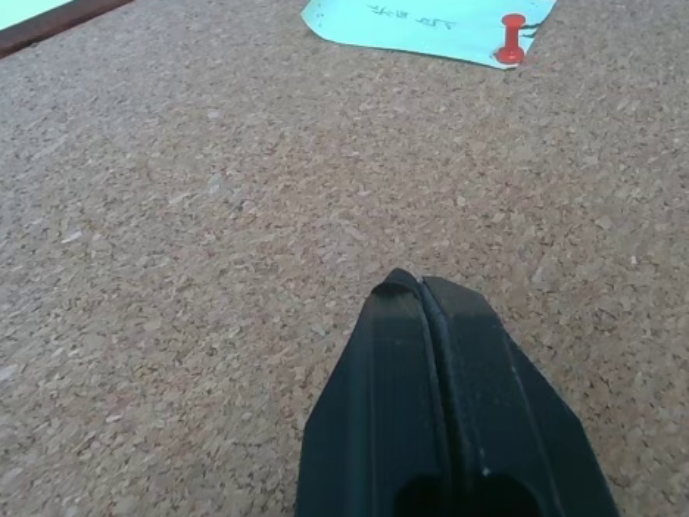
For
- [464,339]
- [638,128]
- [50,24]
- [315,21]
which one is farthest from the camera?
[50,24]

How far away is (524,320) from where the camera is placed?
0.108 metres

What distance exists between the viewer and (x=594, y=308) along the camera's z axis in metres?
0.108

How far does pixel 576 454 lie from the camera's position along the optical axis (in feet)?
0.205

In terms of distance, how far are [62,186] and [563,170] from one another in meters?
0.126

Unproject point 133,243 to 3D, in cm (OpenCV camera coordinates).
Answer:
(-4.8, -0.3, 13.4)

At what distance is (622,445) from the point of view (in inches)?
3.54

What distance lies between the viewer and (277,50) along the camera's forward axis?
190mm

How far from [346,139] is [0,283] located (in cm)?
8.7

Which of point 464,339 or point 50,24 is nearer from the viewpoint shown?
point 464,339

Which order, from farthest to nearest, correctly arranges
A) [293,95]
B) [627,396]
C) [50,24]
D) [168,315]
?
[50,24] > [293,95] > [168,315] > [627,396]

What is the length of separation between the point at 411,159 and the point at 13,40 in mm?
167

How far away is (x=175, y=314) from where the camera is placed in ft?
0.386

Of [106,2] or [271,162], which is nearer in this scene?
[271,162]

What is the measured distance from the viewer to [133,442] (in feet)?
0.328

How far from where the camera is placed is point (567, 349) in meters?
0.103

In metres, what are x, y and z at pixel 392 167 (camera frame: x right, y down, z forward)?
(0.012, -0.022, 0.143)

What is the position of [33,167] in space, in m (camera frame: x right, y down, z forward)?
(-0.084, -0.025, 0.159)

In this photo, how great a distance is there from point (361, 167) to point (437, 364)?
8.1cm

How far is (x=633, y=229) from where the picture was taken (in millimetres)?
120

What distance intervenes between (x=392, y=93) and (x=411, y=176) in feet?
0.125

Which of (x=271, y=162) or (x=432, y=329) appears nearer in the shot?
(x=432, y=329)
